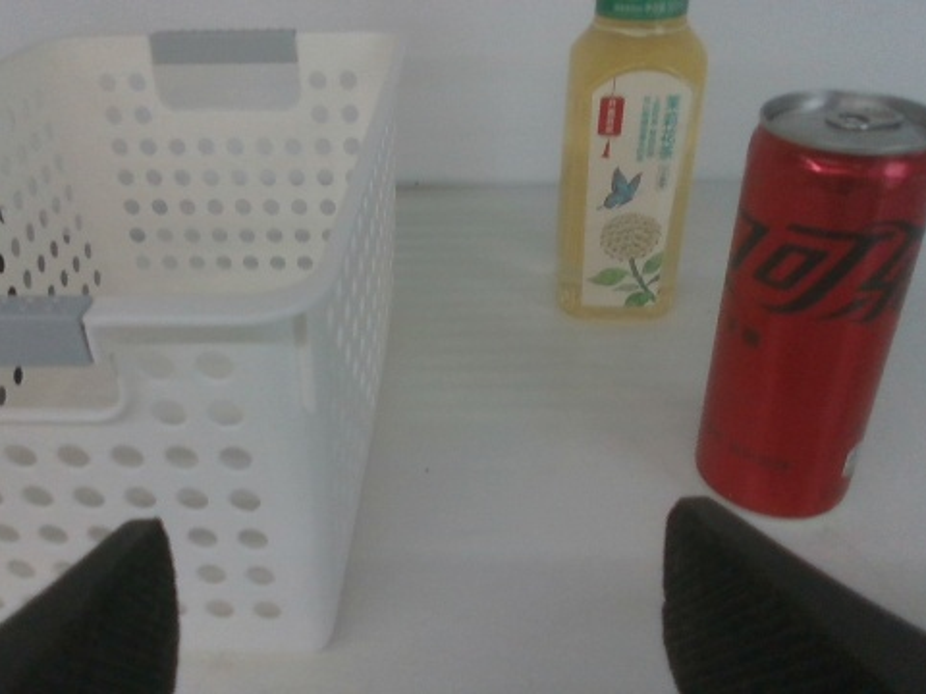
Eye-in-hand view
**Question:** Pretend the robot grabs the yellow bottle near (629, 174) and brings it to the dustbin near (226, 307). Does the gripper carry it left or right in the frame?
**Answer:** Left

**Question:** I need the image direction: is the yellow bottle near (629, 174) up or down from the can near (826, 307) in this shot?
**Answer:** Up

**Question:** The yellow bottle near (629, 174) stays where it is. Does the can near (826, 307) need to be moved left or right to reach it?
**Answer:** Left

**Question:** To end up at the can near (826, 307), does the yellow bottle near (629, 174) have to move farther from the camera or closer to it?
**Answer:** Closer

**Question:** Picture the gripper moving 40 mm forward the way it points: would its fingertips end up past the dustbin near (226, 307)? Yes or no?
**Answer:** No

